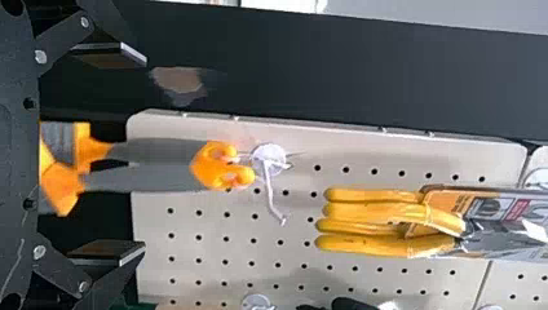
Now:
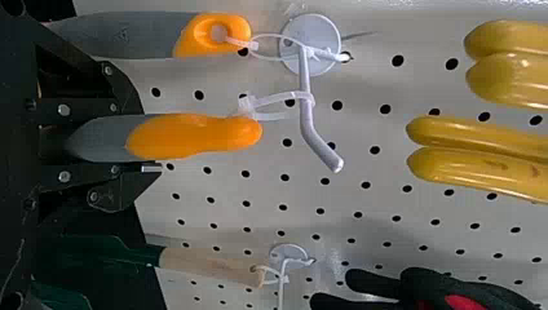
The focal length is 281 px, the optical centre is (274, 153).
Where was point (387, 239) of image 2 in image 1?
[325, 284]
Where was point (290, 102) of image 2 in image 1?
[257, 190]
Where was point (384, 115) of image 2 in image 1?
[313, 198]
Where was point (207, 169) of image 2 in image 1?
[198, 236]
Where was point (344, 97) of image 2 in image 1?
[289, 188]
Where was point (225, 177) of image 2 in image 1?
[211, 242]
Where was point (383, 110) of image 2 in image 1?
[312, 195]
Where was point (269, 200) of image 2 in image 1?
[242, 259]
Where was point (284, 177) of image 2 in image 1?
[253, 240]
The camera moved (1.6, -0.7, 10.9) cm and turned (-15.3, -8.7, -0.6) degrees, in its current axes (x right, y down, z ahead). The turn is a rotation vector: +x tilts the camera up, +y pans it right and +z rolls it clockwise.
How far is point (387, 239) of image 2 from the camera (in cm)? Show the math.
Same point in image 1: (325, 284)
Lens distortion: small
With the camera's turn undone = (325, 284) rotated by (15.3, 8.7, 0.6) degrees = (364, 205)
Shift in y = 205 - 239 = -34 px
Pixels from centre = 205 - 153 = 52 px
Depth = (focal length · move down - pixels from centre · move ahead) / shift = (281 · (-0.7) - 52 · 10.9) / (-34) = (-196.7 - 566.8) / (-34) = -763.5 / (-34) = 22.5 cm
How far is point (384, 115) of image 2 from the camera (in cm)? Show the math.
Same point in image 1: (313, 198)
Lens distortion: small
With the camera's turn undone = (313, 198) rotated by (15.3, 8.7, 0.6) degrees = (357, 123)
Shift in x = 357 - 384 = -27 px
Pixels from centre = 357 - 274 = 83 px
Depth = (focal length · move right - pixels from centre · move ahead) / shift = (281 · 1.6 - 83 · 10.9) / (-27) = (449.6 - 904.7) / (-27) = -455.1 / (-27) = 16.9 cm
